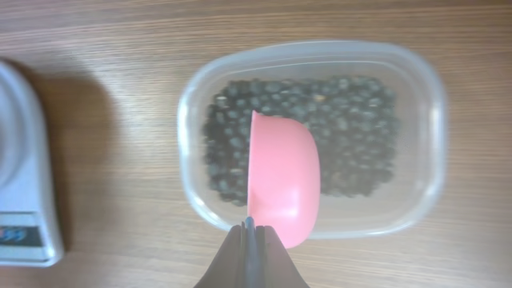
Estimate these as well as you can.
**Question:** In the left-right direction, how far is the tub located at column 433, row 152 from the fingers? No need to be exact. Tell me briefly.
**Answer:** Probably 105 mm to the right.

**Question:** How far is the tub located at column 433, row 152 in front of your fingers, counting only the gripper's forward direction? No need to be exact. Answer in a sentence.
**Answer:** The tub located at column 433, row 152 is 64 mm ahead.

